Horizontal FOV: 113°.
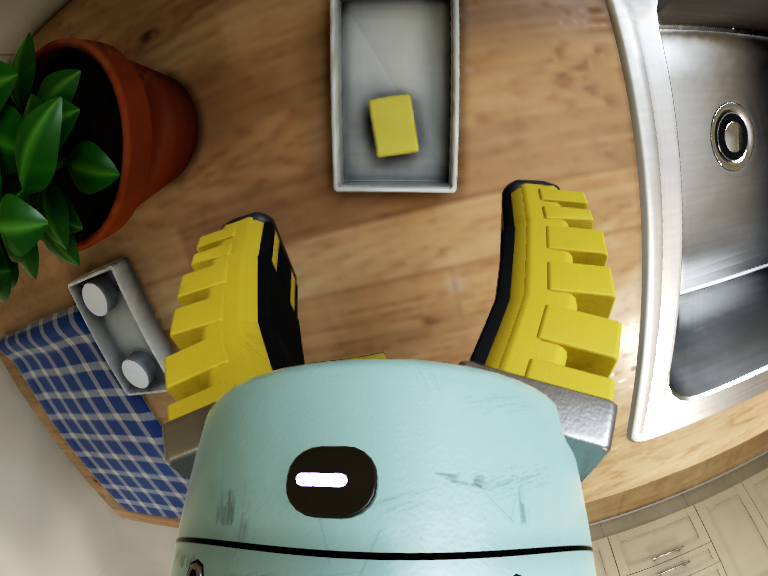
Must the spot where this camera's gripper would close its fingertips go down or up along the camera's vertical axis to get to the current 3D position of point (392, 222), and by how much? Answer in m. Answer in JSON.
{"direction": "up", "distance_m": 0.031}

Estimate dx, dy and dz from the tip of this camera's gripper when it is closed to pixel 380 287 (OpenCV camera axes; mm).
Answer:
(-4, 11, 146)

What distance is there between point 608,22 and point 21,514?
0.867 m

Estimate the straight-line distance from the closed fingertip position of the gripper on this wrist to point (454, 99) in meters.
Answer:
0.122

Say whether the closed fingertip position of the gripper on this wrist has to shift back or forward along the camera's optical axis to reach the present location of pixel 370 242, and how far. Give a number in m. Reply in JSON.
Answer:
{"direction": "forward", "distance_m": 0.134}

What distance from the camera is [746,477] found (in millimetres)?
1512

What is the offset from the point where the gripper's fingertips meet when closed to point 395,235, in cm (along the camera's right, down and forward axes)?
(0.5, -2.3, 13.0)

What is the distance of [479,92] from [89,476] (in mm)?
698

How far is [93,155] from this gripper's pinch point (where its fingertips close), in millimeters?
133

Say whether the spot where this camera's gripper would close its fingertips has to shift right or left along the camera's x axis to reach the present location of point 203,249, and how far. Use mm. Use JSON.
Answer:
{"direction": "left", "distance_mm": 56}

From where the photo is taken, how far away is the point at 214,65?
0.207 m

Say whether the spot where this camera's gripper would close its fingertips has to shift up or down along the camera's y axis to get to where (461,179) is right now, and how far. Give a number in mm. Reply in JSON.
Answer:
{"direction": "up", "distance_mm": 56}

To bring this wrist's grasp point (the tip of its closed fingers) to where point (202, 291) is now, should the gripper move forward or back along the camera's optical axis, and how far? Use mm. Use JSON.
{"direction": "back", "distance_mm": 26}

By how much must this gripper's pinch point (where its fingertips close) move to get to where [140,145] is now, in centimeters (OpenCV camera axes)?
(-11.5, -5.5, 3.0)

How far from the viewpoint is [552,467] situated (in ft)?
0.140

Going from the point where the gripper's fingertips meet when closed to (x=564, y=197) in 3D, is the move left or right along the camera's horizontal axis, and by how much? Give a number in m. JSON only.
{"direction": "right", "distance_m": 0.047}

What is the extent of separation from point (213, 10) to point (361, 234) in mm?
184

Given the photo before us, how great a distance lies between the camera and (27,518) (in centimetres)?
33.6

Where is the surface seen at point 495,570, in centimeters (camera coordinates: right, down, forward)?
(1.1, 2.8, 3.0)

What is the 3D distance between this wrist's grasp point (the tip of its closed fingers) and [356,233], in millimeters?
135
